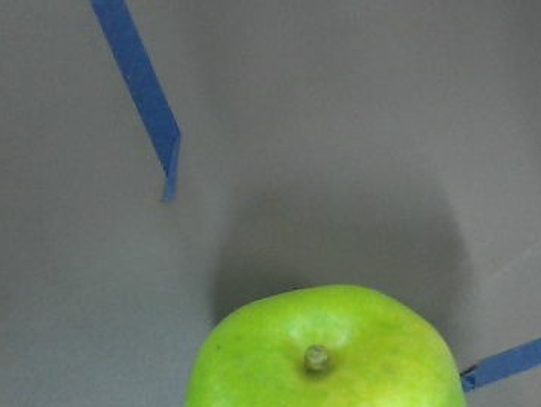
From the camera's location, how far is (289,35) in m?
0.222

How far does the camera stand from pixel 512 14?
222 mm

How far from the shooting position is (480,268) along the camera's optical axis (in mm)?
239

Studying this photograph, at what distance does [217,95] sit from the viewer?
226 millimetres

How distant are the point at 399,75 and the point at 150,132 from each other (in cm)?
8.1

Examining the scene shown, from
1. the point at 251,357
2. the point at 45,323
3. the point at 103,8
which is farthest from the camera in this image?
the point at 45,323

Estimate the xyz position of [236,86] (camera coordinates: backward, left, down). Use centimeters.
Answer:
(-22.5, 1.1, -3.7)

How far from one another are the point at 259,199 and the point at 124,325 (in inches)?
2.49

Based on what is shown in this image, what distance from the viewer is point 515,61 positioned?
0.225 meters

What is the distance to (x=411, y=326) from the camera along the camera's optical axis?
199 mm

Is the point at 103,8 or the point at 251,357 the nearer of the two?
the point at 251,357

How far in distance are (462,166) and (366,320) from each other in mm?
67

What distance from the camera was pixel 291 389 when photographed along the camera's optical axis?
18.5cm

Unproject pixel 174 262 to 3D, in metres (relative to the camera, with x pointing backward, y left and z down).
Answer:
(-0.237, 0.032, 0.020)

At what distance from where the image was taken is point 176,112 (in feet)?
0.744

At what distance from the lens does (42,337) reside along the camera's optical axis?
243 mm

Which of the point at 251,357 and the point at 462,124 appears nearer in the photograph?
the point at 251,357

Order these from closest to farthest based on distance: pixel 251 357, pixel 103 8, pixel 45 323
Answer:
pixel 251 357
pixel 103 8
pixel 45 323

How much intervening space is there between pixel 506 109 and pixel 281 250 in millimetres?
86

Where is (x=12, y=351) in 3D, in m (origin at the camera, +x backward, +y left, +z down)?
(-0.244, 0.088, 0.051)

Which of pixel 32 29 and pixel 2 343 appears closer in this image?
pixel 32 29

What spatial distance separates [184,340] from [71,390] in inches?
1.73

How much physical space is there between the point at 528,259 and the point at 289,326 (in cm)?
9.3
